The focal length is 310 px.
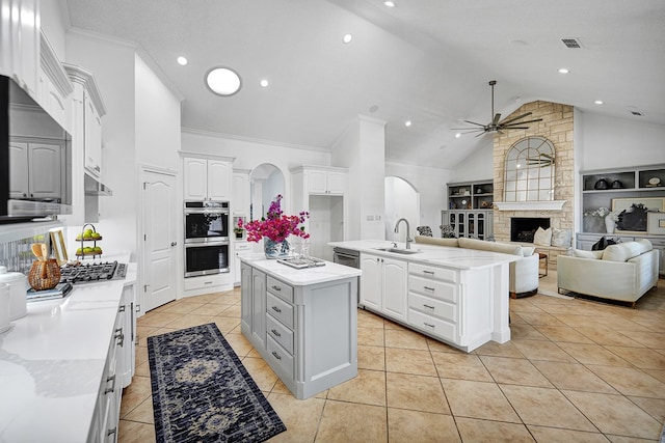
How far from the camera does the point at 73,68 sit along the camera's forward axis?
76.9 inches

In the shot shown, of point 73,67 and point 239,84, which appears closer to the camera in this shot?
point 73,67

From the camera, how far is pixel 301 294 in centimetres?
210

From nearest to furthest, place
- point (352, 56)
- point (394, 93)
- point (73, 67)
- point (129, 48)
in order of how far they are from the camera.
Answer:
point (73, 67) → point (129, 48) → point (352, 56) → point (394, 93)

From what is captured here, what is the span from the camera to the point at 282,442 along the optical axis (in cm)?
175

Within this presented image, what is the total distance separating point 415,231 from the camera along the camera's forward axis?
9.11 m

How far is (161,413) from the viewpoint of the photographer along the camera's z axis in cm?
201

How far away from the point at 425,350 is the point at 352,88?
423 cm

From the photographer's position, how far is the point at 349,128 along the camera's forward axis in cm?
621

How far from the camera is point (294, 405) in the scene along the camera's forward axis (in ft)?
6.82

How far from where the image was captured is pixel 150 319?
374 cm

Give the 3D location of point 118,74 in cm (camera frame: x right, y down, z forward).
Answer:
(-246, -170, 353)

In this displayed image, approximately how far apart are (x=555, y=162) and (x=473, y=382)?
6.82 metres

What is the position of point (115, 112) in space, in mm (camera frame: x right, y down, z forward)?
(-2495, -1256, 3527)

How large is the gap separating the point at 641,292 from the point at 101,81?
23.9 feet

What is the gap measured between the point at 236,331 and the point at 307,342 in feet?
5.08

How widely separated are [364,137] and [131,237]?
14.1ft

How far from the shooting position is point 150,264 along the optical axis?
399cm

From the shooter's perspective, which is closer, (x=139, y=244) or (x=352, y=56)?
(x=139, y=244)

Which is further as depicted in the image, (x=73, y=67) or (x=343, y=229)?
(x=343, y=229)

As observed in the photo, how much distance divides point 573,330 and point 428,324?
1719 mm

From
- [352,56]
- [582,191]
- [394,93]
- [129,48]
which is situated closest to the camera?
[129,48]

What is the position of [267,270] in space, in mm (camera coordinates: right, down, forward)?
(-523, 393, 2465)
